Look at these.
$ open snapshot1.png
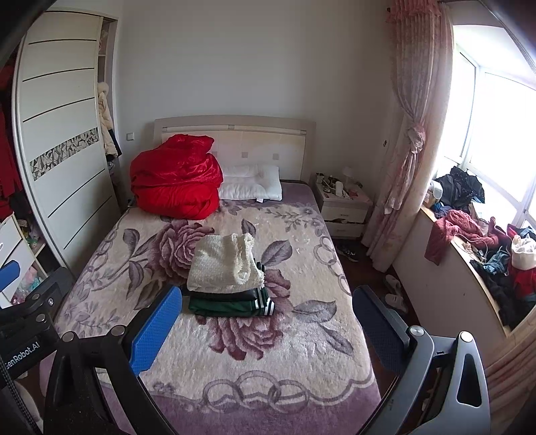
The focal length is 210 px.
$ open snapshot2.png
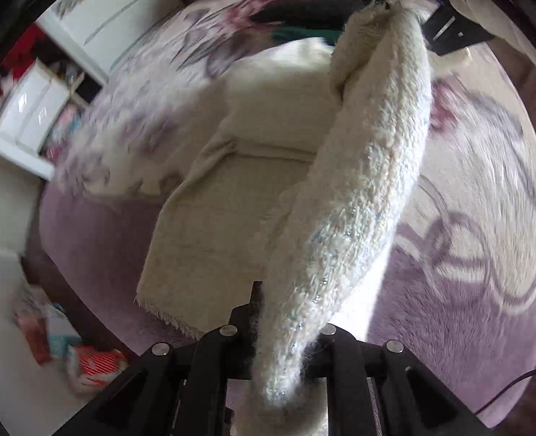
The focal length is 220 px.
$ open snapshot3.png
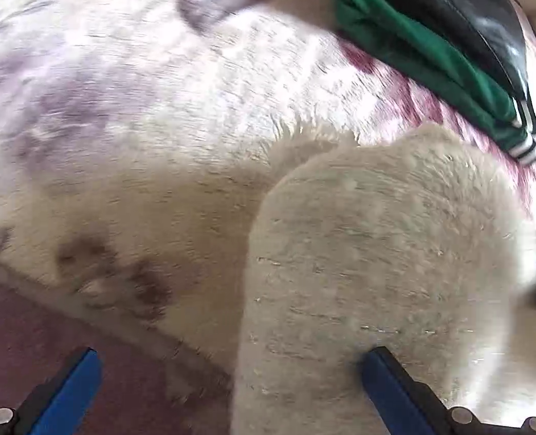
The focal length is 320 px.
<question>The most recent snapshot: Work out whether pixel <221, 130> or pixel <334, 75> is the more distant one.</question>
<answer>pixel <334, 75></answer>
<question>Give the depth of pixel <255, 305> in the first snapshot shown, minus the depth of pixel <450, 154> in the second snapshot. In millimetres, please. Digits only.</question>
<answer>663</answer>
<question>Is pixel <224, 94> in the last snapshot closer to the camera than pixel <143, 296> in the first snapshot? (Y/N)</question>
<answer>Y</answer>
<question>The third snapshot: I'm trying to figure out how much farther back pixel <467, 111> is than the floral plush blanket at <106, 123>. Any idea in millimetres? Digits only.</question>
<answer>122</answer>
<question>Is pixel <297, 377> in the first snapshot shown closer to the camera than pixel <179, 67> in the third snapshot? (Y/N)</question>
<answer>N</answer>
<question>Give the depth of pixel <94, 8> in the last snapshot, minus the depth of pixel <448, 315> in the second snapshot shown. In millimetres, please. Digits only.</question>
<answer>88</answer>
